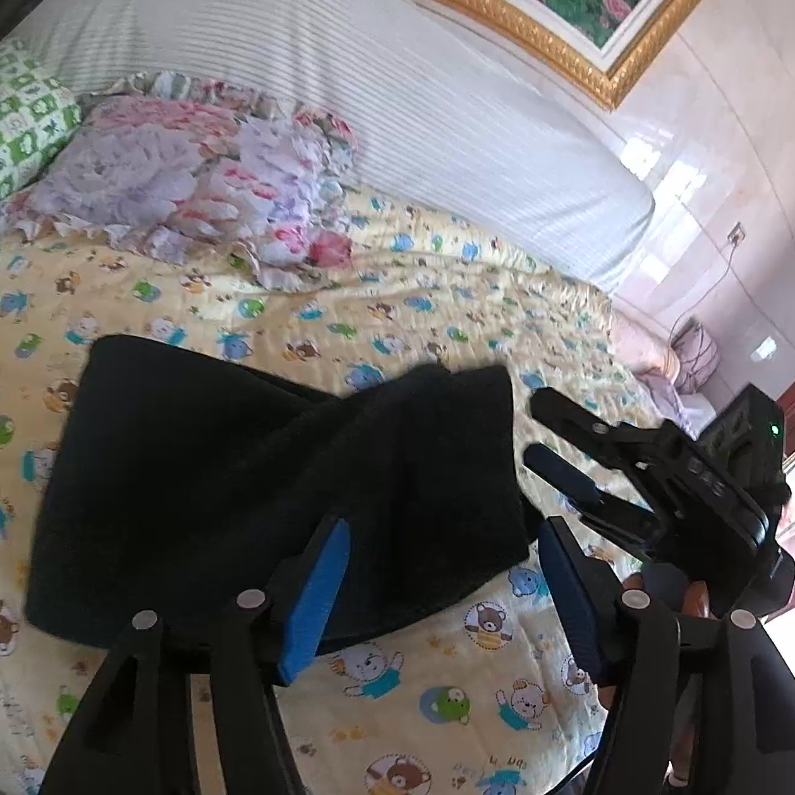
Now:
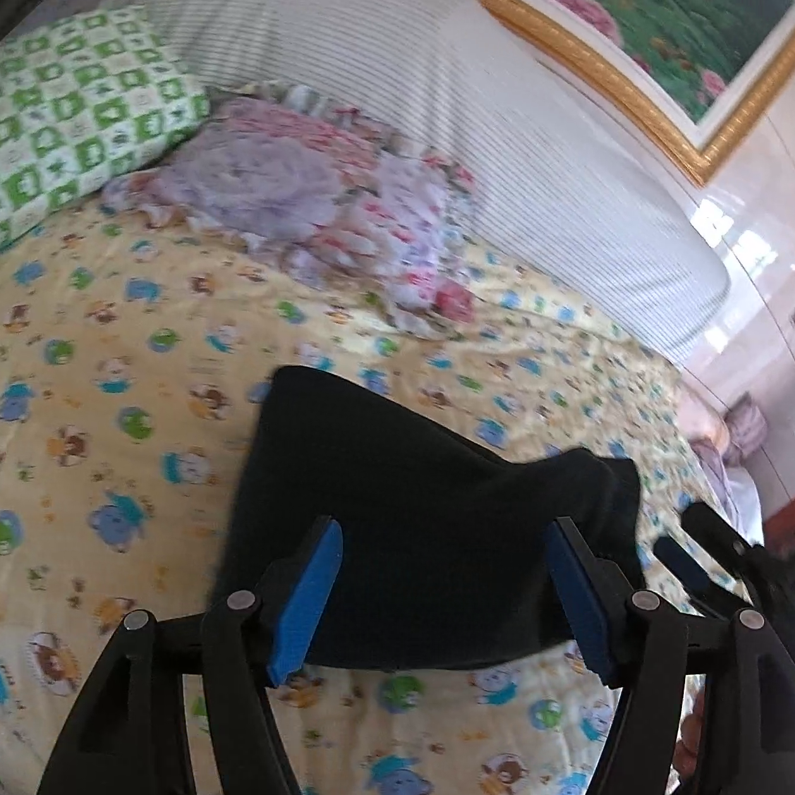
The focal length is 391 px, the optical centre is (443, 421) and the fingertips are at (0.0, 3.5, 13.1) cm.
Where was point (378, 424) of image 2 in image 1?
[192, 382]
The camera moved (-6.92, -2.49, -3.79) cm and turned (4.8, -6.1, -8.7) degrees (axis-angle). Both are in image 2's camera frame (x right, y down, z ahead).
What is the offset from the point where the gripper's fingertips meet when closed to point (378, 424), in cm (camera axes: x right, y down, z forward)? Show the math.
In image 1: (192, 382)
Lens distortion: too large to triangulate
Estimated depth ≈ 20.2 cm
Right of the camera = (x - centre x) · depth / focal length = (378 - 443) · 20.2 / 391 = -3.4 cm
Down from the camera = (y - centre y) · depth / focal length = (424 - 421) · 20.2 / 391 = 0.2 cm
From the fingertips = (right, down, depth) - fingertips = (-3.4, 0.2, 20.2) - (0.0, 3.5, 13.1) = (-3.4, -3.3, 7.1) cm
Would closing now pinch that exact spot? no
